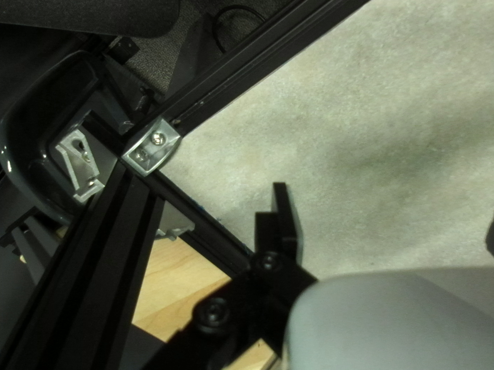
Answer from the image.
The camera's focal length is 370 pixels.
Along its longest axis, the silver bracket at (152, 149) measures 3.4 centimeters.
In reality, the silver bracket at (152, 149) is 2.2 centimeters wide.
In this image, the depth of the silver bracket at (152, 149) is roughly 22.6 centimeters.
